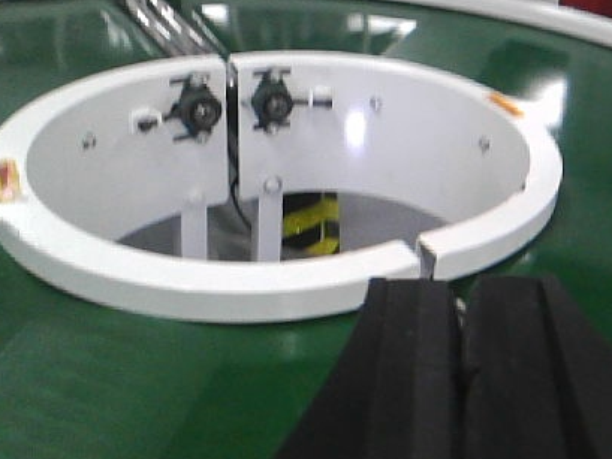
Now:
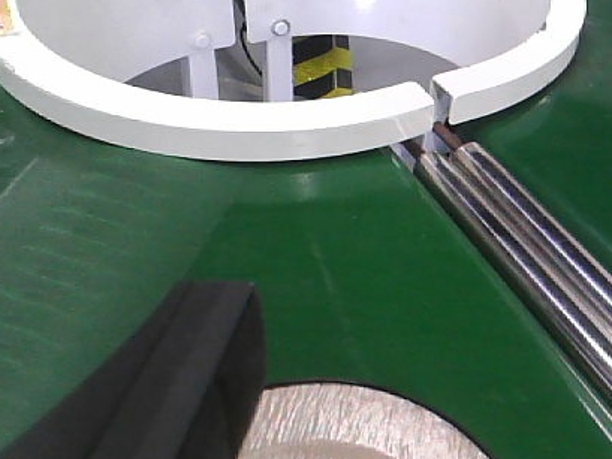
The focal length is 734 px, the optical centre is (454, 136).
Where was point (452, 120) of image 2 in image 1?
[437, 277]
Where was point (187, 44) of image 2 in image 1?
[181, 201]
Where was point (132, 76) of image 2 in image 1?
[126, 234]
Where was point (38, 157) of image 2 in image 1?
[34, 319]
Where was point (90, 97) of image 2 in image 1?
[90, 260]
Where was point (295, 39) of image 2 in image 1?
[286, 194]
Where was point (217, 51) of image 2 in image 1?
[210, 207]
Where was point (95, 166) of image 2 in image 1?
[88, 328]
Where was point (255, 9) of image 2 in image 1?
[248, 167]
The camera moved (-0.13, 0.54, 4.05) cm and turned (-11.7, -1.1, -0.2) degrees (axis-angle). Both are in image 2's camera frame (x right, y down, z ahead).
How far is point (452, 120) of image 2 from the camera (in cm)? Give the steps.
Same point in image 1: (437, 277)
Lens distortion: small
Corrected for the turn = (437, 277) rotated by (11.7, 1.1, 0.2) degrees = (451, 125)
Shift in y = 125 - 120 = 5 px, too small to triangulate
Depth ~ 66.2 cm
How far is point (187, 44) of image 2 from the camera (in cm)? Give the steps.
Same point in image 1: (181, 201)
Lens distortion: small
Corrected for the turn = (181, 201) rotated by (11.7, 1.1, 0.2) degrees = (196, 50)
Shift in x = 196 - 187 = 9 px, too small to triangulate
Depth ~ 104.5 cm
